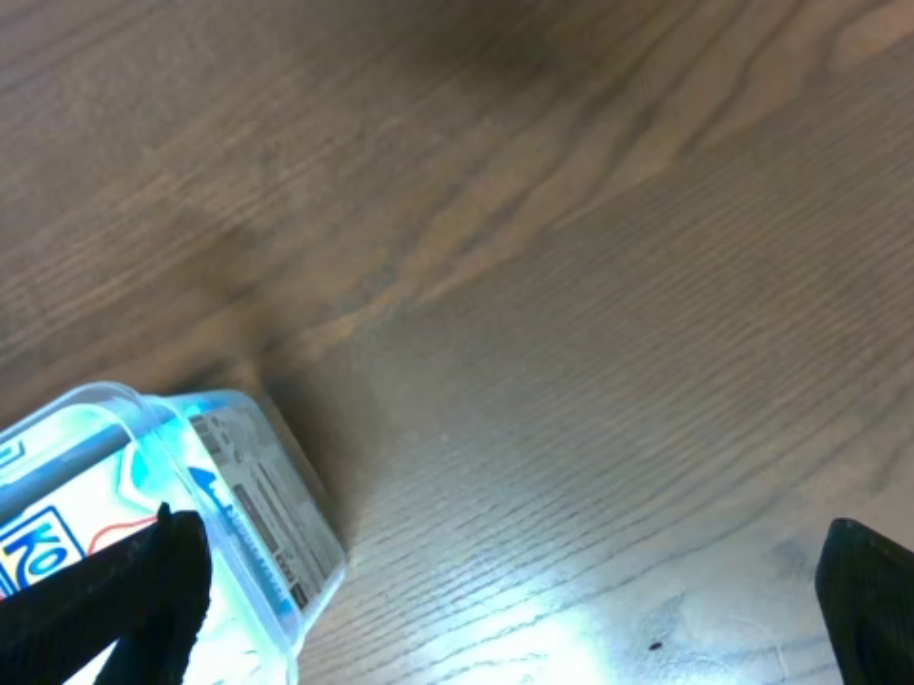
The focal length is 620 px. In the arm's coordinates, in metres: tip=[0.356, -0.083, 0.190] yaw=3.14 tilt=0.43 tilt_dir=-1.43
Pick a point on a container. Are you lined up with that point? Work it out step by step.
Container: pixel (189, 450)
Spot straight below the gripper: (542, 414)
Offset right in the picture ≈ -0.136 m
Offset up in the picture ≈ -0.008 m
Picture right, in the arm's axes = (cos(yaw), sin(yaw)) = (cos(3.14), sin(3.14)) = (-1.000, 0.002)
Picture up, in the arm's axes = (-sin(yaw), cos(yaw)) = (-0.002, -1.000)
Move = offset right * picture right + offset up * picture up = -0.136 * (-1.000, 0.002) + (-0.008) * (-0.002, -1.000) = (0.136, 0.008) m
Target = tip + move = (0.356, -0.083) + (0.136, 0.008) = (0.492, -0.075) m
Length of the move = sqrt(0.136^2 + 0.008^2) = 0.136 m
Lined up (within 0.02 m)? 0.136 >= 0.02, so no
